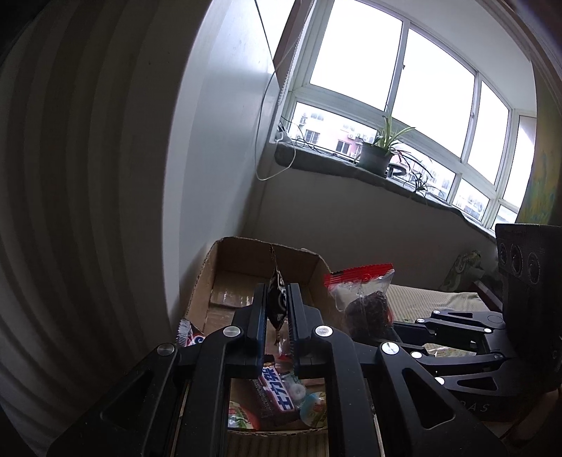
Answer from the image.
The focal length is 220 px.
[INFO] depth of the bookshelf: Not in the image.
[INFO] estimated depth of the small dark snack packet at pixel (278, 302): 11.7 centimeters.
[INFO] d(the potted plant at pixel (379, 154), point (284, 272)): 68.4 centimeters.
